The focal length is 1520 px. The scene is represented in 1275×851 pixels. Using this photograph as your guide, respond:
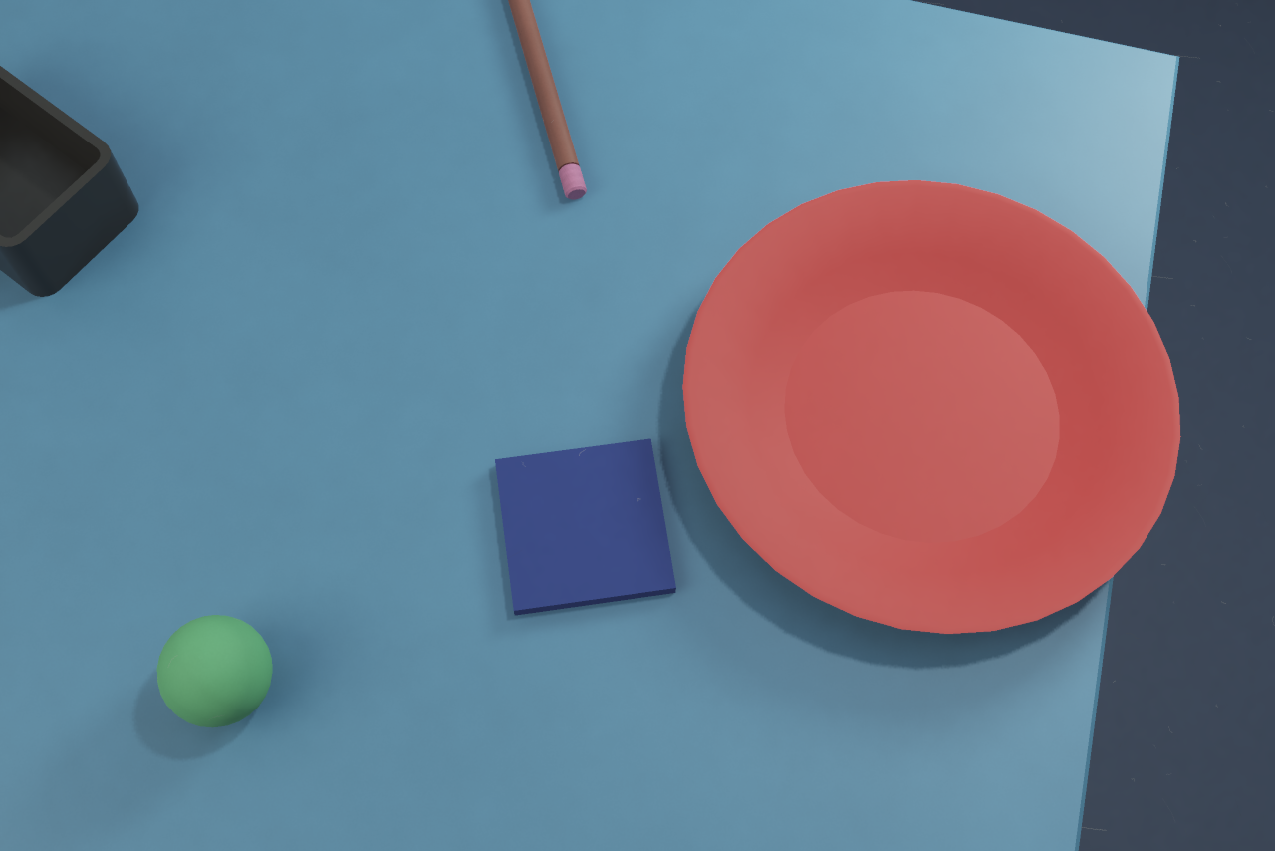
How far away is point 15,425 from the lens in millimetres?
647

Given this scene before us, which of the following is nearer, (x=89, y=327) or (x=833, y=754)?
(x=833, y=754)

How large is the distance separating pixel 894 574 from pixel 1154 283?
1000 millimetres

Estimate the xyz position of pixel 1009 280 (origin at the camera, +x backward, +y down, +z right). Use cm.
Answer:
(-67.3, -6.4, 16.5)

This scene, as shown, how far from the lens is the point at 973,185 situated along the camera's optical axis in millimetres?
704

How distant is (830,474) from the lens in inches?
25.22

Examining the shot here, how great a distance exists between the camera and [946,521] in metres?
0.63

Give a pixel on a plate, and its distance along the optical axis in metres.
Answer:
(931, 407), 0.654 metres

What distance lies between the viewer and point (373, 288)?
0.68 m

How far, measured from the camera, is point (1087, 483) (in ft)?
2.08

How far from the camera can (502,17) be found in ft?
2.42

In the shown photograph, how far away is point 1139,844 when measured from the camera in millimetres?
1288

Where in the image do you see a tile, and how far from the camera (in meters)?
(584, 527), 0.626 meters

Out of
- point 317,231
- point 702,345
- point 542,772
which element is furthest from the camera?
point 317,231

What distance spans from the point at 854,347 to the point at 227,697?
0.979 ft

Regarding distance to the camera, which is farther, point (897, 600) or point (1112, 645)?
point (1112, 645)

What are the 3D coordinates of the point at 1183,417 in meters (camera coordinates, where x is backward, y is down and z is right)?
(-1.448, -0.008, 0.520)

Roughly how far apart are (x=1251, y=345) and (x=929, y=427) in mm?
959

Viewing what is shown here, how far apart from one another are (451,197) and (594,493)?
0.16 m
